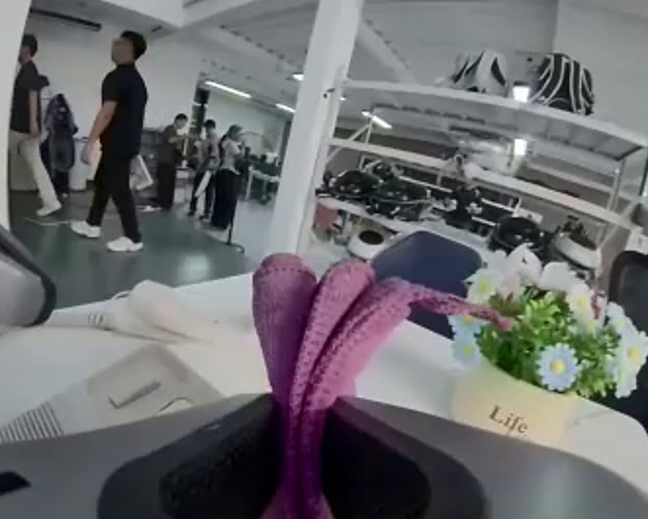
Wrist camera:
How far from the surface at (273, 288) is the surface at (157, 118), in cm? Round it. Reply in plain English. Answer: Approximately 525 cm.
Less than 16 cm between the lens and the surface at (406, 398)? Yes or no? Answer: No
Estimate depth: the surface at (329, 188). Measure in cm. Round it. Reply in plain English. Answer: 206 cm or so.
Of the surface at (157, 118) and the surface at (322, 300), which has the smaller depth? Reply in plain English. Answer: The surface at (322, 300) is closer to the camera.
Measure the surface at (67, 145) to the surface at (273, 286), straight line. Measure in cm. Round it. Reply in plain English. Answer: The distance is about 455 cm.
